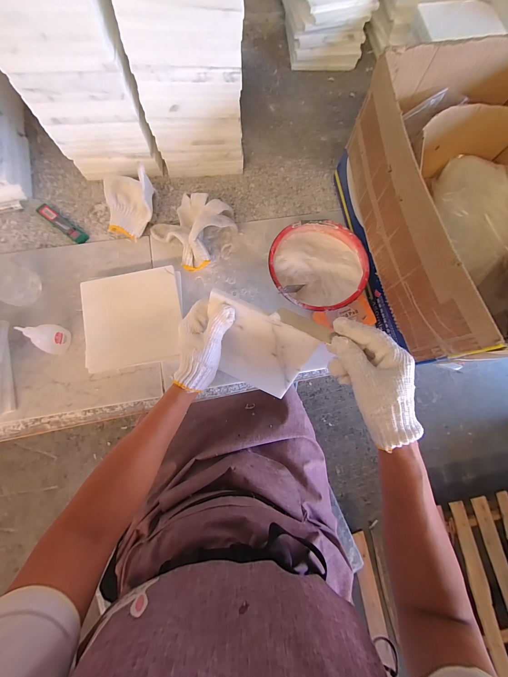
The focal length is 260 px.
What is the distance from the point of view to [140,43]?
0.333 metres

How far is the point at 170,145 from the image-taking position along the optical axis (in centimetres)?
47.3

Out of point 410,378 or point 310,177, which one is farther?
point 310,177

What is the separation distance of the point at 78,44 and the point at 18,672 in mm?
612

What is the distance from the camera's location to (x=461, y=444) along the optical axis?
3.804 feet

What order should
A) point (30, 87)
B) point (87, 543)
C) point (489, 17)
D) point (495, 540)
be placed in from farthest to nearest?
point (495, 540) → point (489, 17) → point (30, 87) → point (87, 543)

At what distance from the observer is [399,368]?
27.1 cm

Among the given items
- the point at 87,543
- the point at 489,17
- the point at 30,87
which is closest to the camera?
the point at 87,543

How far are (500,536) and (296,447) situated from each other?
3.687 ft

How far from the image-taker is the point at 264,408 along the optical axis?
534 millimetres

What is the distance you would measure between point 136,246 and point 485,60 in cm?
61.4

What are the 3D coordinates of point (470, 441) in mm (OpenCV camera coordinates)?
(969, 463, 1151)

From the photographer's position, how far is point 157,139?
0.458 metres

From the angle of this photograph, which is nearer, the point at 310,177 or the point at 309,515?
the point at 309,515

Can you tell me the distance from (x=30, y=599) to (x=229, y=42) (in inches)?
24.46

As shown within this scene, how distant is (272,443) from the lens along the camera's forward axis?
49.6cm

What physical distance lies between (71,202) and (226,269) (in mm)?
348

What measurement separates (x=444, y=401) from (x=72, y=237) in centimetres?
154.3

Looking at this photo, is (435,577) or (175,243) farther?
(175,243)

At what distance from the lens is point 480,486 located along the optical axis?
1080 millimetres

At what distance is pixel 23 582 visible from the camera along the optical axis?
0.723ft

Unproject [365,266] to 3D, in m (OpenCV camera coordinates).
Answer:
(0.192, -0.125, 0.442)

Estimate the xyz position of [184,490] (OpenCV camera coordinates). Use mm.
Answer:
(-114, 251, 422)
